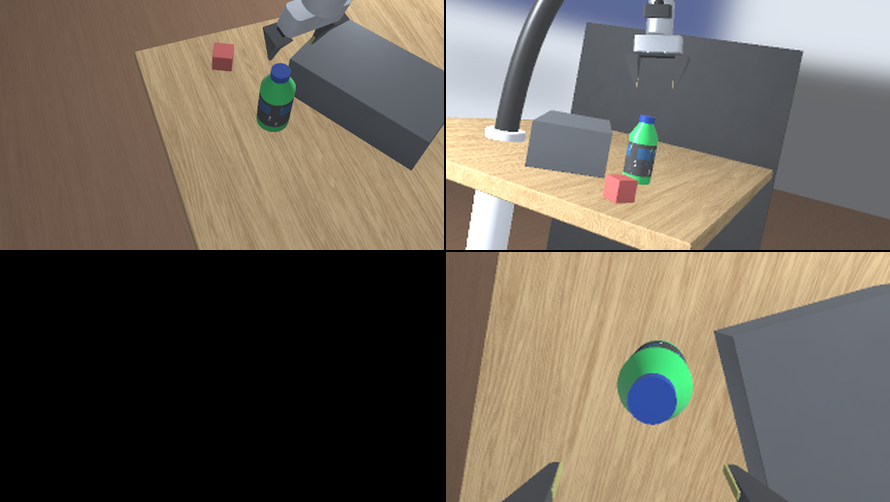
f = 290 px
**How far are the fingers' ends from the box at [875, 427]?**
Around 18.2 centimetres

